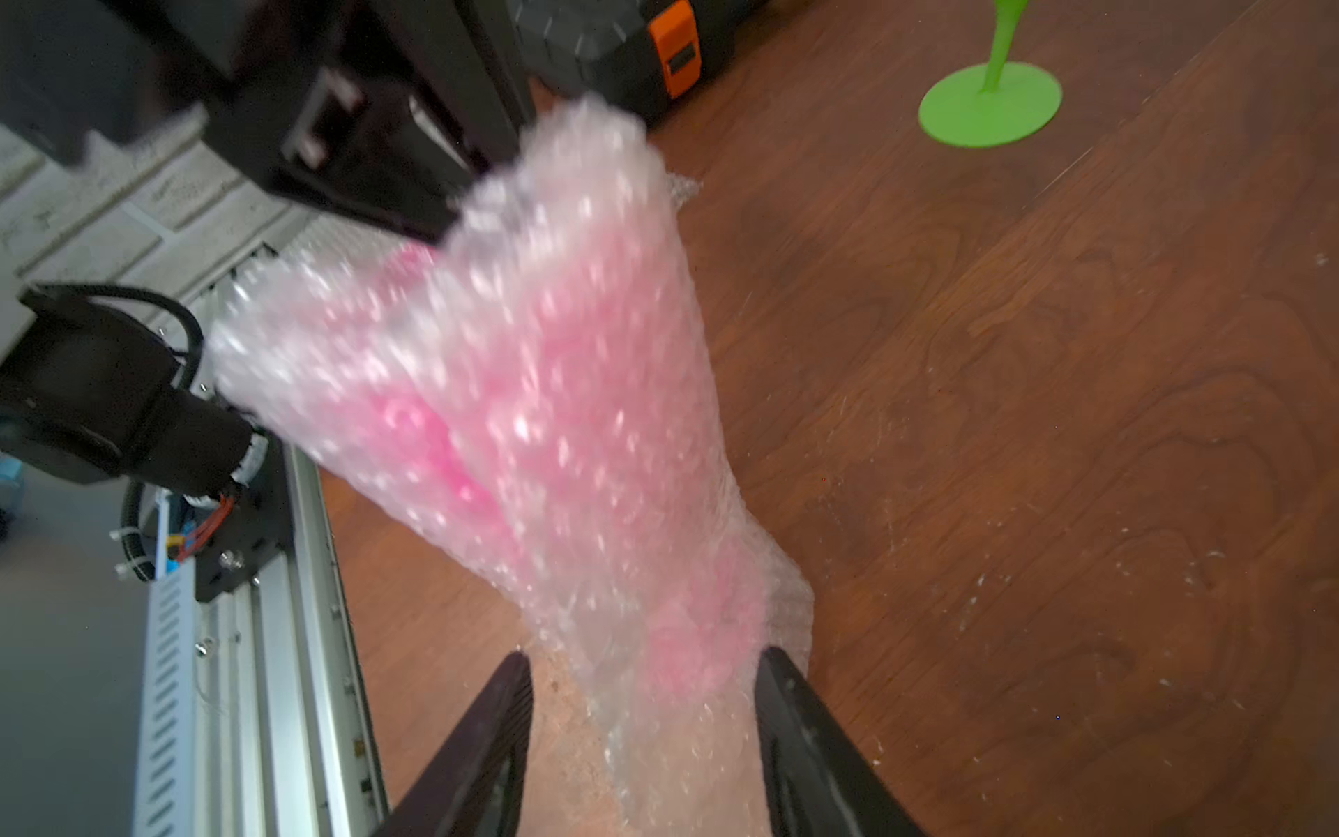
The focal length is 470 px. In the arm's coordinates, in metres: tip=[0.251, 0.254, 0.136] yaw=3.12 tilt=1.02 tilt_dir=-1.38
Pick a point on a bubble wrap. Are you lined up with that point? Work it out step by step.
Bubble wrap: at (397, 379)
Spot straight below the gripper: (742, 689)
Error right in the image ≈ -0.024 m
Error up in the image ≈ 0.038 m
Image right, in the arm's axes = (cos(yaw), sin(yaw)) = (cos(3.12), sin(3.12)) = (-1.000, 0.022)
Image up, in the arm's axes = (-sin(yaw), cos(yaw)) = (-0.022, -1.000)
Move = error right · image right + error up · image up = -0.024 · (-1.000, 0.022) + 0.038 · (-0.022, -1.000) = (0.023, -0.039) m
New position = tip + move = (0.251, 0.254) + (0.023, -0.039) = (0.274, 0.215) m
Distance to move = √(0.023² + (-0.039)²) = 0.045 m
Lined up (within 0.02 m)? 0.045 ≥ 0.02, so no
